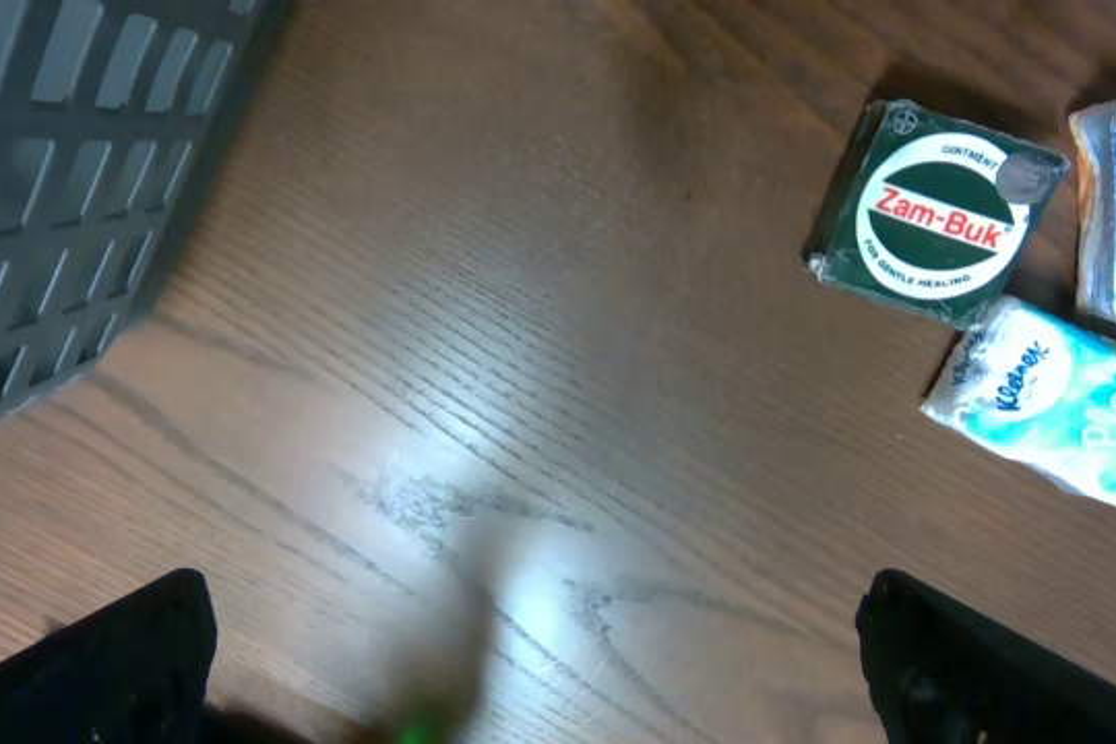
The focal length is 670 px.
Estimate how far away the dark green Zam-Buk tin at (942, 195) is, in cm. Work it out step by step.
Actual span ≈ 6.3 cm
Edges: (904, 307), (967, 123)
Apparent span = √((967 - 904)² + (307 - 123)²) = 194 px
Depth = focal length × actual span / apparent span = 670 × 6.3 / 194 = 21.8 cm
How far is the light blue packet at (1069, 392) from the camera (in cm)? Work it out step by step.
Actual span ≈ 5.0 cm
Edges: (1032, 466), (1098, 335)
Apparent span = √((1098 - 1032)² + (466 - 335)²) = 147 px
Depth = focal length × actual span / apparent span = 670 × 5.0 / 147 = 22.8 cm
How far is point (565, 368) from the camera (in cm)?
28.6
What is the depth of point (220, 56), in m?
0.220
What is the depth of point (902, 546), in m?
0.285
